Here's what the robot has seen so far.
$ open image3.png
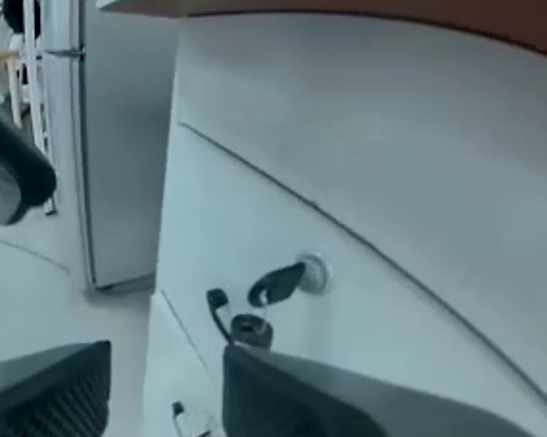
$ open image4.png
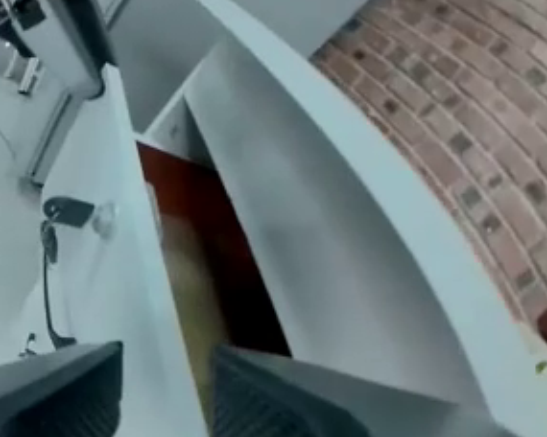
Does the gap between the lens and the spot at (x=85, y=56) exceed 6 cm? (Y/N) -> Y.
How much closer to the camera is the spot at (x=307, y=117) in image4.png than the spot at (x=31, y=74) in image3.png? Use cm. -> 48.7 cm.
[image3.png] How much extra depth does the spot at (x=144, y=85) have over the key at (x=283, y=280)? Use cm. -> About 40.3 cm.
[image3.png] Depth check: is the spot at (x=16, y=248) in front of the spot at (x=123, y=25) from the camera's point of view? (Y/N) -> N.
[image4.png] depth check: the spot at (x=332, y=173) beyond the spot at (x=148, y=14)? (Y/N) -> N.
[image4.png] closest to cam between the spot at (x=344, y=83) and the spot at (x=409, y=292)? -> The spot at (x=409, y=292).
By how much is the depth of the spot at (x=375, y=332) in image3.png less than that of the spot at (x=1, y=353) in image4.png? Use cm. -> 29.9 cm.
